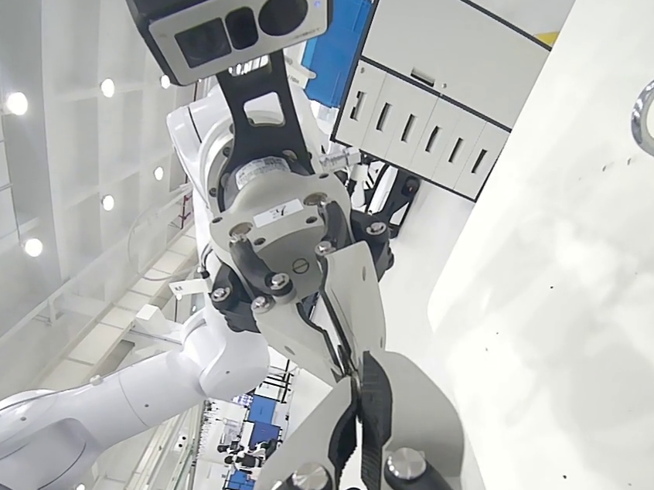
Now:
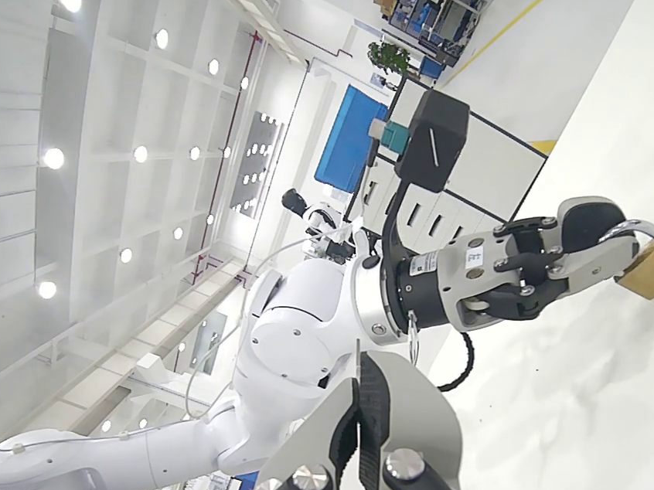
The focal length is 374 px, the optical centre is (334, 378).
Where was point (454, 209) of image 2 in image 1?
[453, 118]
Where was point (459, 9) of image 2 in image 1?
out of view
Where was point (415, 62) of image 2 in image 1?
out of view
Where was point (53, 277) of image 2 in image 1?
[37, 233]
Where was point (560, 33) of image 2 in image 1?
out of view
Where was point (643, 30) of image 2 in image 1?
out of view
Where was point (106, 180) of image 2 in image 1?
[75, 121]
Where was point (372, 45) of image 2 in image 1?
out of view
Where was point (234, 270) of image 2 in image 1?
hidden
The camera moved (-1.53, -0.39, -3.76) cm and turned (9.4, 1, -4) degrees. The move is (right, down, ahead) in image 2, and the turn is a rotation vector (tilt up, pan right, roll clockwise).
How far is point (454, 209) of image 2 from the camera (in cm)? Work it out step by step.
In image 1: (453, 118)
Lens distortion: too large to triangulate
Estimated depth ≈ 193.5 cm
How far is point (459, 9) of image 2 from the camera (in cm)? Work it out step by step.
In image 1: out of view, so can't triangulate
Estimated depth ≈ 425.7 cm
